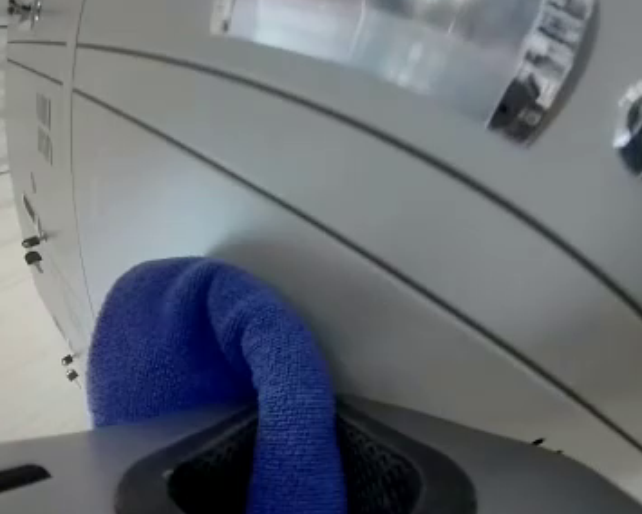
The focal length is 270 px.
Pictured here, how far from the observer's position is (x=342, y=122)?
73 mm

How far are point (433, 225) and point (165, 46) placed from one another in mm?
127

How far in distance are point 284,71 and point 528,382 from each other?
0.409 ft

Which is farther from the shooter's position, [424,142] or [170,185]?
[170,185]

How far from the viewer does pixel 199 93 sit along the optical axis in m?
0.090

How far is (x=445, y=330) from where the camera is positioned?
0.262ft

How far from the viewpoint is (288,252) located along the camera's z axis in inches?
3.81

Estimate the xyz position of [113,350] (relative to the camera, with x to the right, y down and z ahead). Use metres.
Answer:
(-0.087, 0.039, 0.093)

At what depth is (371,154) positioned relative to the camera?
7.3cm

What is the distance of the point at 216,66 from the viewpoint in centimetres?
8.3

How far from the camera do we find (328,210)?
0.084 meters

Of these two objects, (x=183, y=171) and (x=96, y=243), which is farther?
(x=96, y=243)

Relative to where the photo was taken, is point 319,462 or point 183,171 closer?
point 319,462

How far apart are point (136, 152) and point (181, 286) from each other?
0.080 metres

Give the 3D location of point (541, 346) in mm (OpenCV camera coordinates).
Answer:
(66, 26, 67)

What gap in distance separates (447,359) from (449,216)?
4.7cm

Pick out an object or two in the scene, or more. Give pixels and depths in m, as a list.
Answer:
- cloth (259, 391): 0.085 m

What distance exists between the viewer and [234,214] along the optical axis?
10.2cm
